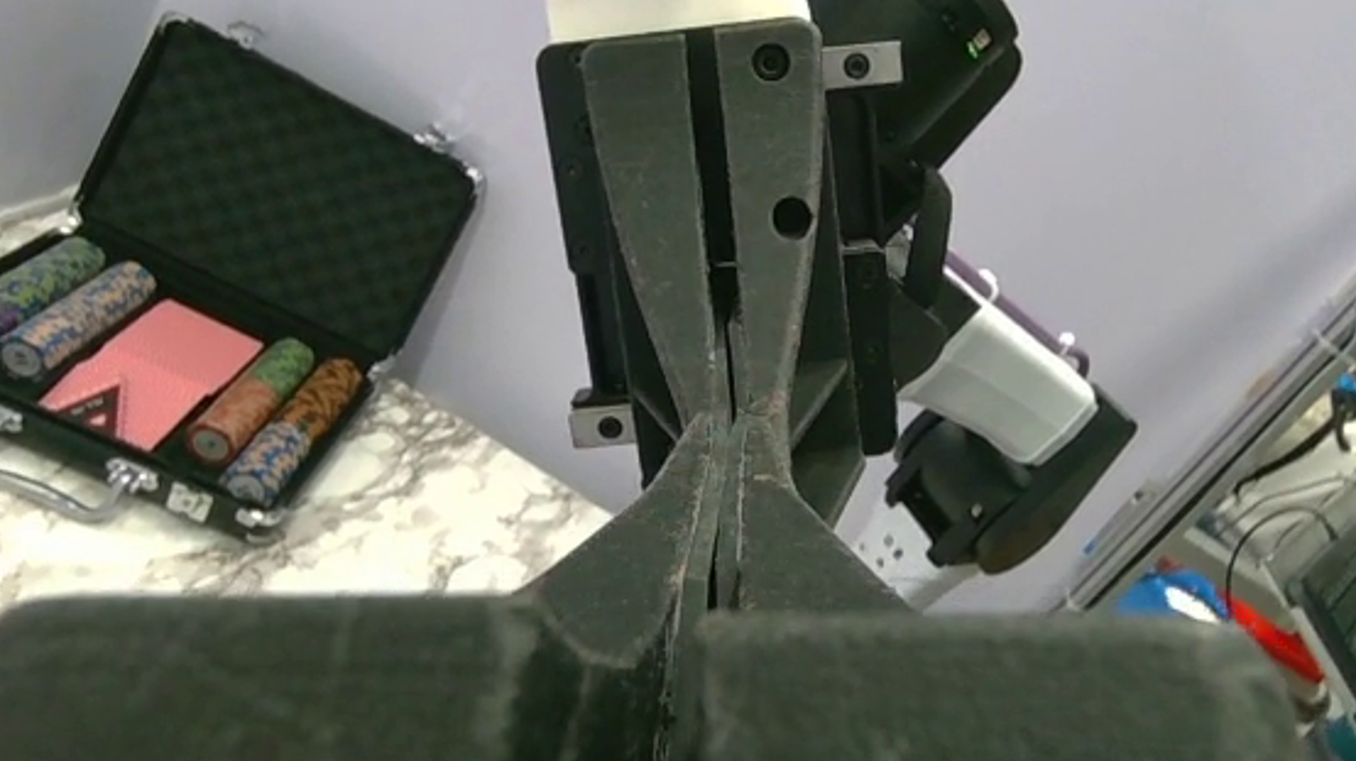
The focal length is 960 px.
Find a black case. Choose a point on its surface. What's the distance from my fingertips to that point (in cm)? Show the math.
Where the fingertips would meet: pixel (731, 438), depth ≈ 14.9 cm
Black case: pixel (280, 209), depth ≈ 86.2 cm
Ahead = object depth - fingertip depth = 86.2 - 14.9 = 71.3 cm
Right of the fingertips ≈ -43.9 cm
Down from the fingertips ≈ -11.7 cm
Distance = √(ahead² + right² + down²) = √(71.3² + (-43.9)² + (-11.7)²) = 84.5 cm
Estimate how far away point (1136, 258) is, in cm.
81.0
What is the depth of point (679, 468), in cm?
11.9
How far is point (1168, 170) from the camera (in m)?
0.777
